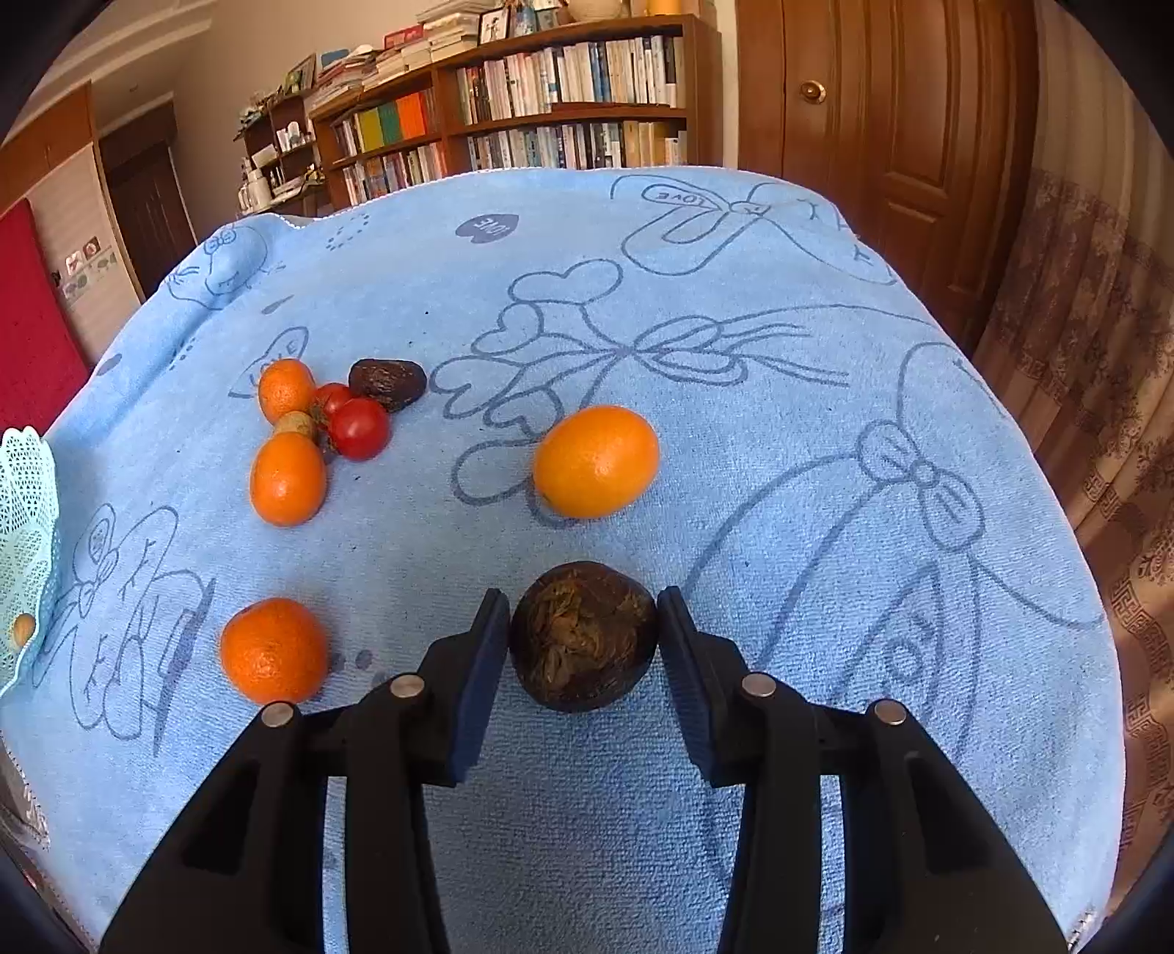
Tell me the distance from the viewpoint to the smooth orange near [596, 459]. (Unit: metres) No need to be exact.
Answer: 0.14
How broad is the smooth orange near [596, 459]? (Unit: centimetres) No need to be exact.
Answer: 4
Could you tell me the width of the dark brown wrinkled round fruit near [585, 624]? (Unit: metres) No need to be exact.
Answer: 0.04
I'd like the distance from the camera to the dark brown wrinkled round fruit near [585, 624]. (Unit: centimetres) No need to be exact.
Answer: 10
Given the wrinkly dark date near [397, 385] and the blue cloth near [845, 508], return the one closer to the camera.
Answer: blue cloth
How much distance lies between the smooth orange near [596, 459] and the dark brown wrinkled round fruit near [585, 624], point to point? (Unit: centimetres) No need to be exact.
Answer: 6
